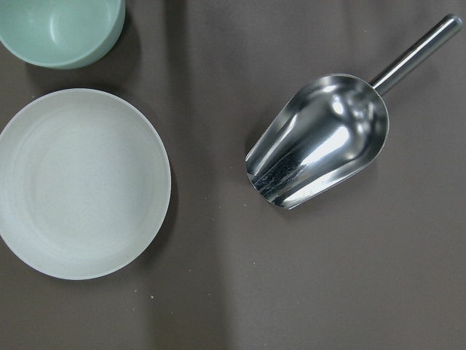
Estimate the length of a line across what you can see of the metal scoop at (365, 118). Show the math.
True size ≈ 7.9 cm
Endpoints: (338, 74), (383, 146)
Size in the image = √((383 - 338)² + (146 - 74)²) = 85 px
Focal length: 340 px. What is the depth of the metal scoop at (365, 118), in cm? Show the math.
Depth = focal length × true size / size in the image = 340 × 7.9 / 85 = 31.6 cm
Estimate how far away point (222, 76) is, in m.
0.368
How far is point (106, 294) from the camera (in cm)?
37.3
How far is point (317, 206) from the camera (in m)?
0.357
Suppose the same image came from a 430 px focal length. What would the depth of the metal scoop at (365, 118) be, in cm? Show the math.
Depth = focal length × true size / size in the image = 430 × 7.9 / 85 = 40.0 cm
